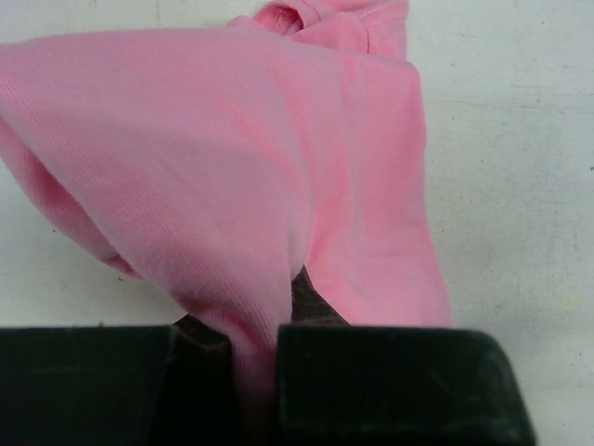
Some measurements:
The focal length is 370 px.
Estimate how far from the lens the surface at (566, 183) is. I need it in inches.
10.8 in.
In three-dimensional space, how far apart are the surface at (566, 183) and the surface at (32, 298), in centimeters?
37.8 cm.
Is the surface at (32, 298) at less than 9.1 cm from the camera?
No.
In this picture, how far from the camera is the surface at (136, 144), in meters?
0.093 m.
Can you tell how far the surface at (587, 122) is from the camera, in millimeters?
271 mm.
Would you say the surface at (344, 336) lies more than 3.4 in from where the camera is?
No.
